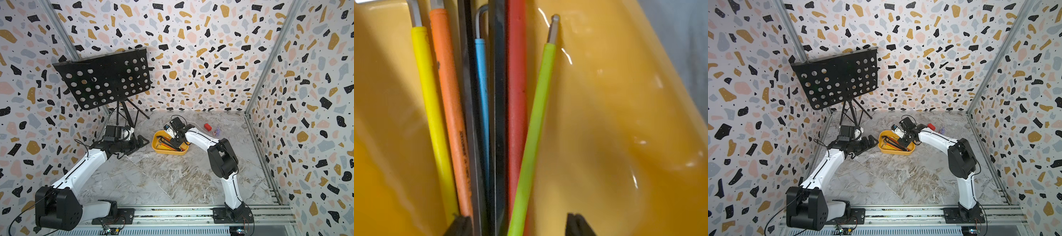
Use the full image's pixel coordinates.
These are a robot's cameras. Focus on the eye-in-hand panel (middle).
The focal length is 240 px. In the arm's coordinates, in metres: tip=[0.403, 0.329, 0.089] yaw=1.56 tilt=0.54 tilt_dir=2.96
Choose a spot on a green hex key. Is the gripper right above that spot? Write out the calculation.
Green hex key: pixel (531, 145)
Spot straight below the gripper: (513, 192)
Error right in the image ≈ 0.010 m
Error up in the image ≈ 0.024 m
Image right, in the arm's axes = (cos(yaw), sin(yaw)) = (cos(1.56), sin(1.56)) = (0.011, 1.000)
Image up, in the arm's axes = (-sin(yaw), cos(yaw)) = (-1.000, 0.011)
Move = error right × image right + error up × image up = 0.010 × (0.011, 1.000) + 0.024 × (-1.000, 0.011) = (-0.024, 0.010) m
New position = tip + move = (0.403, 0.329) + (-0.024, 0.010) = (0.379, 0.339) m
Distance to move = √((-0.024)² + 0.010²) = 0.026 m
Lined up (within 0.02 m)? 0.026 ≥ 0.02, so no
